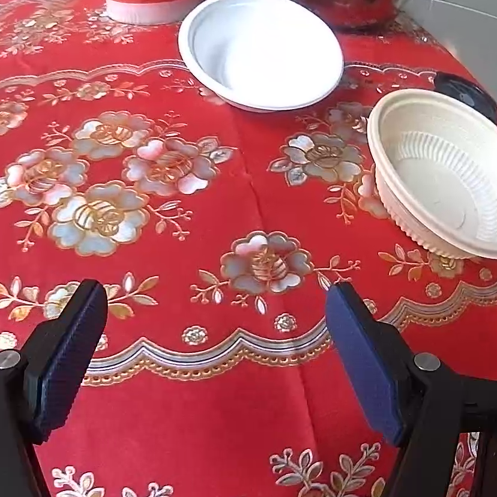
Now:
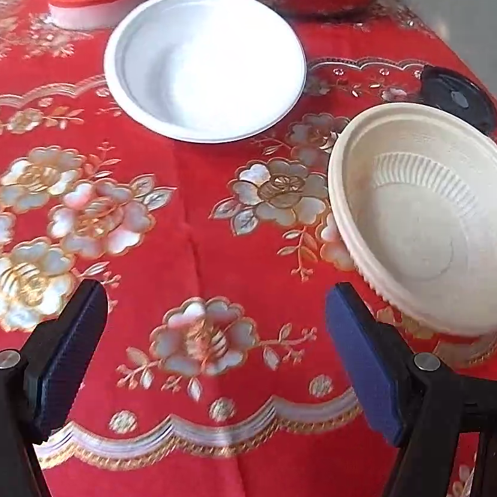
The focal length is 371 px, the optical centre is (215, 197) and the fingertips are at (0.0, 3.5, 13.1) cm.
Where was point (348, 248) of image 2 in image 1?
[383, 199]
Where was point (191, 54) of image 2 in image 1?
[246, 44]
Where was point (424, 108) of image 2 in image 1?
[439, 95]
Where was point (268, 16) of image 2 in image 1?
[311, 18]
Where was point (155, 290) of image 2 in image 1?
[221, 225]
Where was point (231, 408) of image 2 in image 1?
[293, 322]
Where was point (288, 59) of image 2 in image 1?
[328, 52]
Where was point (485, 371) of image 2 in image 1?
out of view
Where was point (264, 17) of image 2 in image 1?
[308, 19]
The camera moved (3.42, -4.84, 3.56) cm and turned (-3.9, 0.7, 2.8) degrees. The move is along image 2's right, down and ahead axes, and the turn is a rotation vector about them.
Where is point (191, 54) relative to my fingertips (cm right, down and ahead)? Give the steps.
In image 1: (246, 44)
Lens distortion: small
With the camera's turn undone = (246, 44) rotated by (3.9, -0.7, -2.8) degrees = (234, 12)
Disparity in x = 234 − 191 = 43 px
Pixels from centre = 234 − 215 = 19 px
Depth = (focal length × move right − pixels from centre × move ahead) / disparity = (371 × 3.42 − 19 × 3.56) / 43 = (1268.82 − 67.64) / 43 = 1201.18 / 43 = 27.9 cm
Right of the camera ≈ -1.9 cm
Down from the camera ≈ -11.4 cm
From the fingertips = (right, down, depth) − fingertips = (-1.9, -11.4, 27.9) − (0.0, 3.5, 13.1) = (-1.9, -14.9, 14.8) cm
Between the fingers? no
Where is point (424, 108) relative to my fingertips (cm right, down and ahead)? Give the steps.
In image 1: (439, 95)
Lens distortion: too large to triangulate
Depth ≈ 20.8 cm
Right of the camera ≈ 13.6 cm
Down from the camera ≈ -5.8 cm
From the fingertips = (right, down, depth) − fingertips = (13.6, -5.8, 20.8) − (0.0, 3.5, 13.1) = (13.6, -9.3, 7.7) cm
Between the fingers? no
